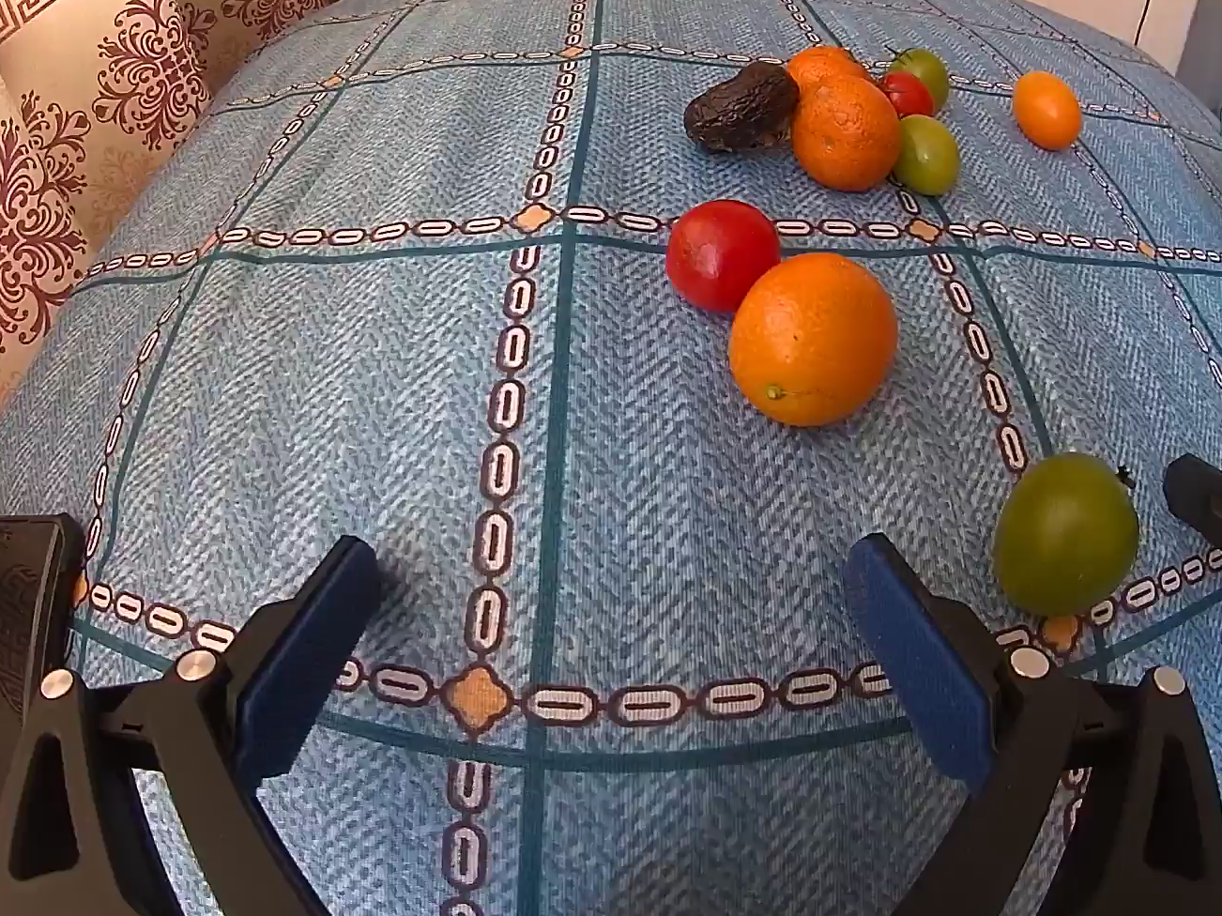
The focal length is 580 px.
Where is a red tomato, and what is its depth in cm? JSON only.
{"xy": [724, 242], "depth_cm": 13.3}
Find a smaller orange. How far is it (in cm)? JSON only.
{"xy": [1046, 111], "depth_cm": 18.3}
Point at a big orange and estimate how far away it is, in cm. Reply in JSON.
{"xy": [812, 344], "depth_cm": 11.1}
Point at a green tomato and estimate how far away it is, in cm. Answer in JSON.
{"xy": [927, 166], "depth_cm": 16.6}
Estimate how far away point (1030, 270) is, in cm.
15.1
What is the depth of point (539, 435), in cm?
12.7
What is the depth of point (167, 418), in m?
0.13
